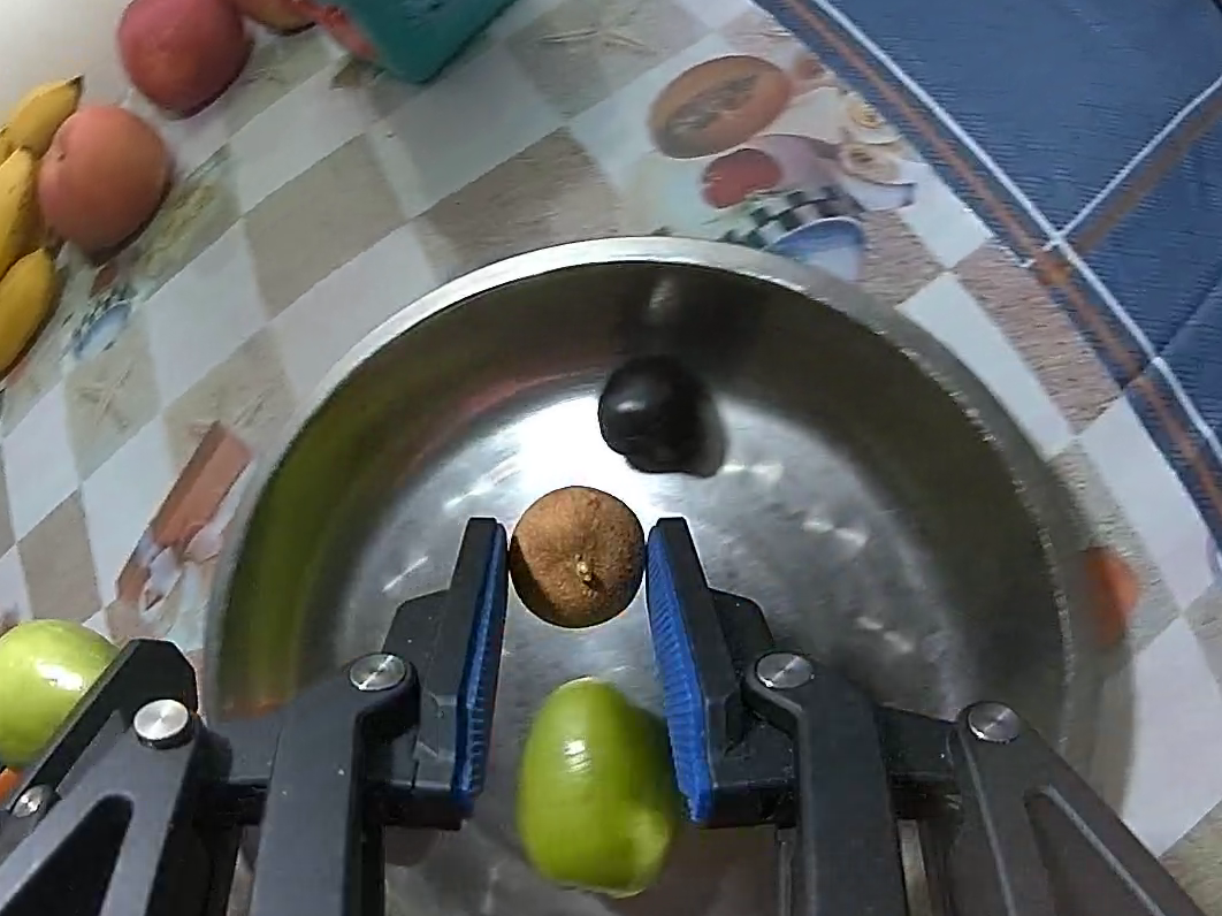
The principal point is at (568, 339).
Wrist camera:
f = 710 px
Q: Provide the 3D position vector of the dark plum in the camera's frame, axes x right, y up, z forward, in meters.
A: (0.021, -0.014, 0.176)
